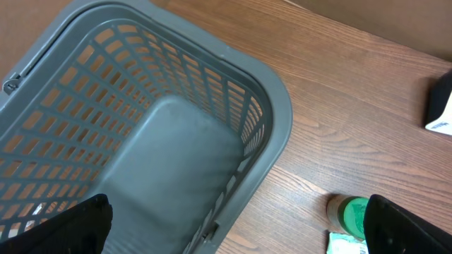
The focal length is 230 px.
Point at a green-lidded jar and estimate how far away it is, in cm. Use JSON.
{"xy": [346, 207], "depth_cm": 37.7}
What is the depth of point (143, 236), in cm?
45.2
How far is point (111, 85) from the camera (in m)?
0.379
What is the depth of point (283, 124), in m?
0.221
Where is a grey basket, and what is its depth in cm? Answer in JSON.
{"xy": [146, 113], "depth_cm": 50.3}
